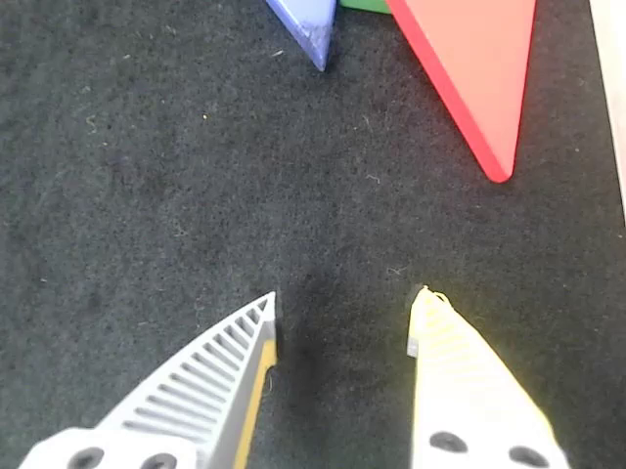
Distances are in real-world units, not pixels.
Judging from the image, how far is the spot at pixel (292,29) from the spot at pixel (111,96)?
Measured in 3D, the distance from the spot at pixel (292,29) to the spot at pixel (111,96) is 63 mm.
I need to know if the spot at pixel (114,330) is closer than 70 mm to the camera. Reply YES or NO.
NO.
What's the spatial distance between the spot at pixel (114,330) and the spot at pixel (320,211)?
Taking depth into account, the spot at pixel (114,330) and the spot at pixel (320,211) are 73 mm apart.
